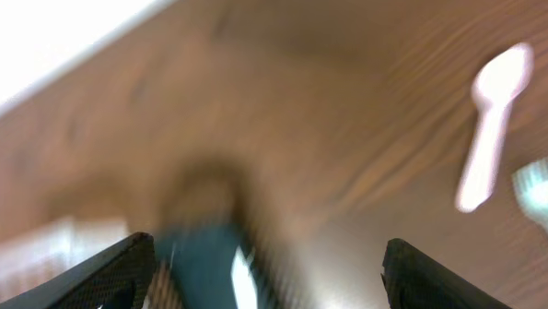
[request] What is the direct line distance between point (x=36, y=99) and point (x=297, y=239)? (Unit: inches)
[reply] 16.7 inches.
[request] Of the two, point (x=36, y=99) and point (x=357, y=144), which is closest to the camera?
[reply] Point (x=357, y=144).
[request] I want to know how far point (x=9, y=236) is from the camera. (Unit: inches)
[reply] 16.2 inches.
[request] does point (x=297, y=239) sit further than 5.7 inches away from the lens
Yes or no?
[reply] Yes.
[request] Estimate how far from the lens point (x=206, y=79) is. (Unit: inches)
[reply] 15.0 inches.
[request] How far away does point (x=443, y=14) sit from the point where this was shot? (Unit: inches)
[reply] 13.2 inches.
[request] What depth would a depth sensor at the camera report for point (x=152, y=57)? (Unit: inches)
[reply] 15.7 inches.
